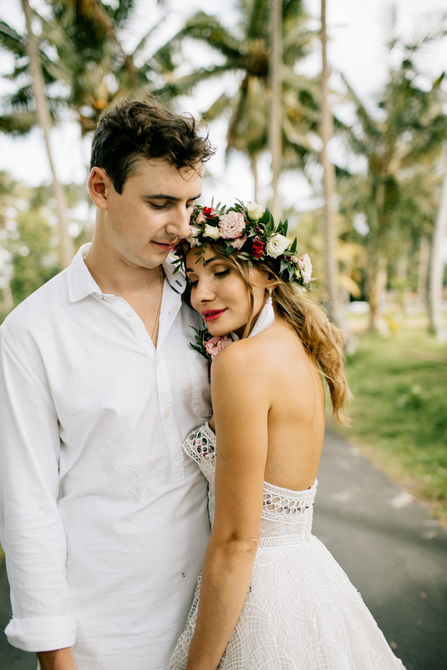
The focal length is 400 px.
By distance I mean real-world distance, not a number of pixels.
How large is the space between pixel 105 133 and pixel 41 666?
88.4 inches

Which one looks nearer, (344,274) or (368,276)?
(368,276)

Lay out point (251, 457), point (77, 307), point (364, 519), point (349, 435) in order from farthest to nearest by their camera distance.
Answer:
1. point (349, 435)
2. point (364, 519)
3. point (77, 307)
4. point (251, 457)

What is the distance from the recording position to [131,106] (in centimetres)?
172

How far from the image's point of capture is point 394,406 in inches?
334

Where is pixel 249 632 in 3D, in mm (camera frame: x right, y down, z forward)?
(105, 1205, 1604)

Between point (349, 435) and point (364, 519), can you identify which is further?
point (349, 435)

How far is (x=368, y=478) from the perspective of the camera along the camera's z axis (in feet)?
17.9

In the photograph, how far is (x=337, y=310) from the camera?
11312 mm

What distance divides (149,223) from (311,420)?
1.12m

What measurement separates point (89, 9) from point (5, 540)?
14.6 metres

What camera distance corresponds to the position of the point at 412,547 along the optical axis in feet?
13.0

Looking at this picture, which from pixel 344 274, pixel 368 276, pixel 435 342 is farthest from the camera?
pixel 344 274

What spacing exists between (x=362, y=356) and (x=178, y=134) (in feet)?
44.5

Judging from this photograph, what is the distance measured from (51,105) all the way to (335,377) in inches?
722

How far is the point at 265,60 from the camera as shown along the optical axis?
1507 centimetres

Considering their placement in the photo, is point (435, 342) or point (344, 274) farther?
point (344, 274)

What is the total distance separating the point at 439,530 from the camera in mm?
4223

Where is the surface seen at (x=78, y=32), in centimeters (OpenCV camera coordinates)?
(-456, -952, 1242)

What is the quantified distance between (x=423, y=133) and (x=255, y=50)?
23.4ft

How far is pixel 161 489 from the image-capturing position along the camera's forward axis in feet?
5.82

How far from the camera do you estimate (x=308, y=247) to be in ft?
86.7

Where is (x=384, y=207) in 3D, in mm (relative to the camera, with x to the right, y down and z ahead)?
(6794, -5389, 16734)
